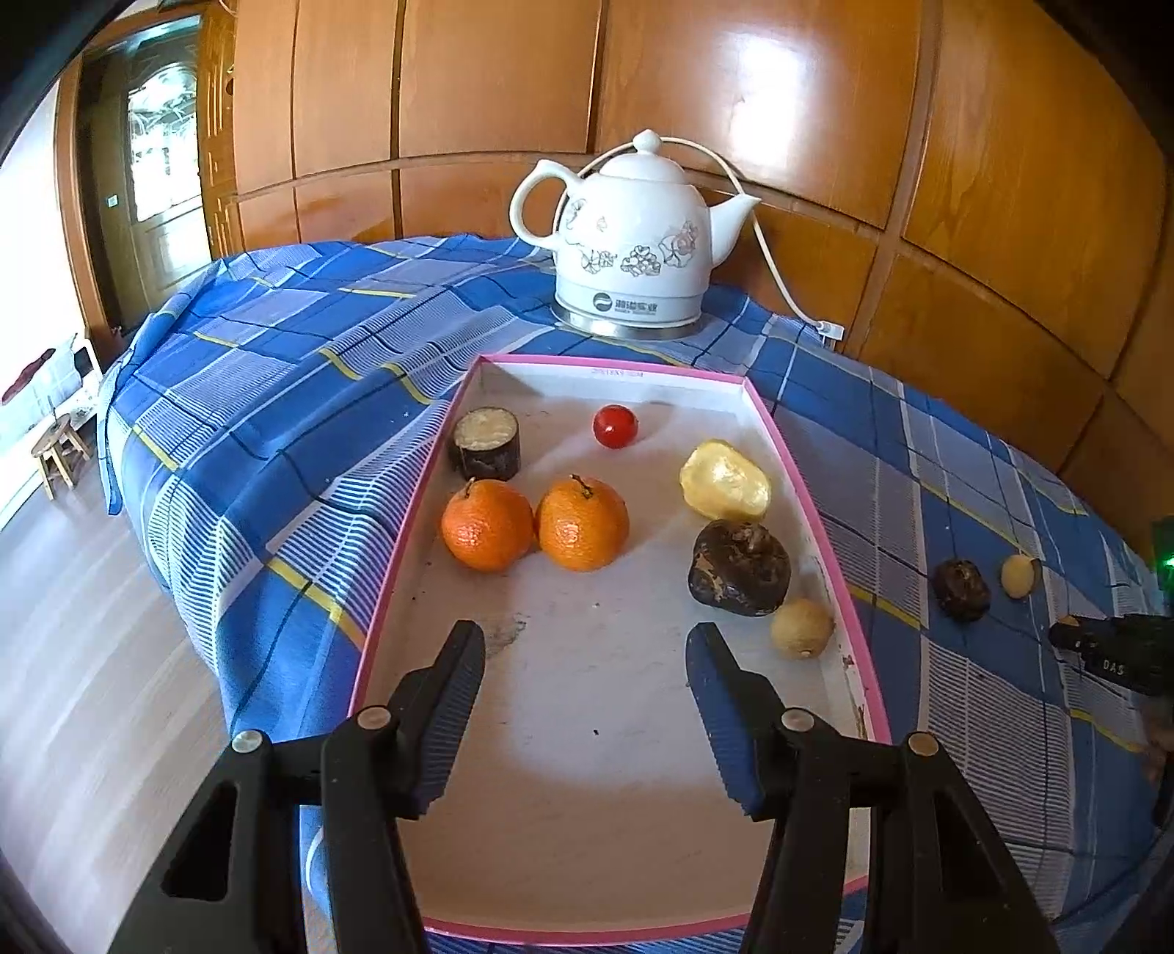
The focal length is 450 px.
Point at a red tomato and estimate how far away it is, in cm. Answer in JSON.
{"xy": [613, 425], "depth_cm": 25.5}
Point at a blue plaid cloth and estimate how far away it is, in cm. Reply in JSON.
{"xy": [271, 412], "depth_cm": 26.8}
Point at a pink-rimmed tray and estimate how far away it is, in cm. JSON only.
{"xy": [585, 820], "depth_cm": 13.0}
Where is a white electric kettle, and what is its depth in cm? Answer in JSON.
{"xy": [637, 243], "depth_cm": 32.7}
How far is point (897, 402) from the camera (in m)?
0.387
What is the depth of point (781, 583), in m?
0.183
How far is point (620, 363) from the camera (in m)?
0.290
